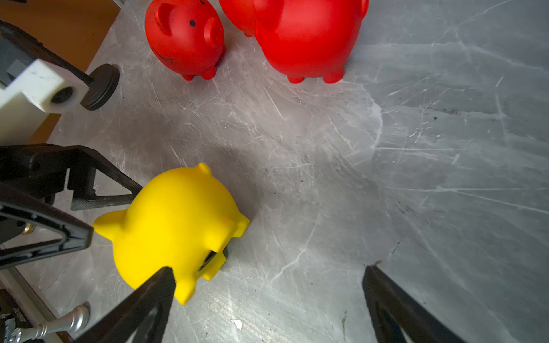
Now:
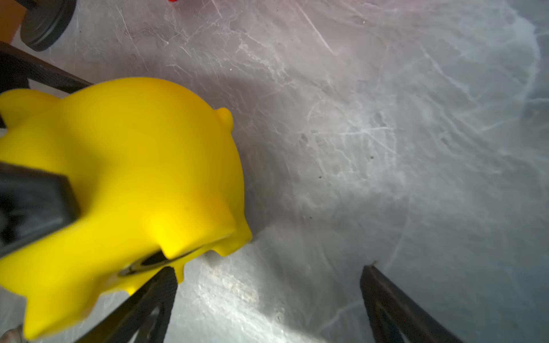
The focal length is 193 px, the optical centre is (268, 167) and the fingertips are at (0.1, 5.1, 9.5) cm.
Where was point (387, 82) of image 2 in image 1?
[311, 137]
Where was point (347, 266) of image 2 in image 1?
[287, 242]
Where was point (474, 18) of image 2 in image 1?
[354, 102]
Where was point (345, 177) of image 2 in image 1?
[288, 192]
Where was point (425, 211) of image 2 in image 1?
[326, 209]
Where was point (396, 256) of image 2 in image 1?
[312, 235]
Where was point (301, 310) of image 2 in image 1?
[263, 270]
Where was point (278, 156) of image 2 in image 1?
[252, 181]
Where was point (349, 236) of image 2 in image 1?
[289, 226]
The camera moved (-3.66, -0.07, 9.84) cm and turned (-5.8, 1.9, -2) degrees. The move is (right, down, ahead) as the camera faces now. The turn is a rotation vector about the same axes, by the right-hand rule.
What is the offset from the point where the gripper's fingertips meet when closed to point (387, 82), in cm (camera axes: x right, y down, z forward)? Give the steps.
In image 1: (311, 137)
Lens distortion: small
Corrected for the turn = (311, 137) rotated by (5.8, -1.9, 2) degrees = (307, 118)
Disparity in x = 307 − 387 = -80 px
Pixels from centre = 307 − 268 = 39 px
Depth = (focal length × move right − pixels from centre × move ahead) ÷ disparity = (193 × (-3.66) − 39 × 9.84) ÷ (-80) = (-706.38 − 383.76) ÷ (-80) = -1090.14 ÷ (-80) = 13.6 cm
Right of the camera ≈ 8.4 cm
Down from the camera ≈ -5.6 cm
Offset = (right, down, depth) − fingertips = (8.4, -5.6, 13.6) − (0.1, 5.1, 9.5) = (8.3, -10.7, 4.1) cm
Between the fingers? no
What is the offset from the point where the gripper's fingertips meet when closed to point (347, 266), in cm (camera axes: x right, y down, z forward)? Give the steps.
In image 1: (287, 242)
Lens distortion: small
Corrected for the turn = (287, 242) rotated by (5.8, -1.9, 2) degrees = (278, 221)
Disparity in x = 278 − 347 = -69 px
Pixels from centre = 278 − 268 = 10 px
Depth = (focal length × move right − pixels from centre × move ahead) ÷ disparity = (193 × (-3.66) − 10 × 9.84) ÷ (-69) = (-706.38 − 98.4) ÷ (-69) = -804.78 ÷ (-69) = 11.7 cm
Right of the camera ≈ 4.8 cm
Down from the camera ≈ 5.6 cm
Offset = (right, down, depth) − fingertips = (4.8, 5.6, 11.7) − (0.1, 5.1, 9.5) = (4.7, 0.5, 2.2) cm
Between the fingers? no
